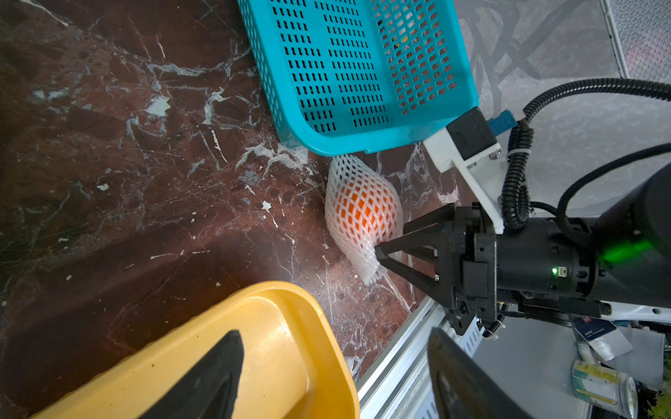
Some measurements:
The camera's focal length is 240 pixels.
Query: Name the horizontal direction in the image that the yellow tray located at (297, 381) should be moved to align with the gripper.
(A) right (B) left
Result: A
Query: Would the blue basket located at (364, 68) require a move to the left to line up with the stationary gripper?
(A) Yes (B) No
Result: A
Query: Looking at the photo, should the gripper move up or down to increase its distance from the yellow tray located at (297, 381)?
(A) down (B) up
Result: B
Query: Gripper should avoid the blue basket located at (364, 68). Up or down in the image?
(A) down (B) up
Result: A
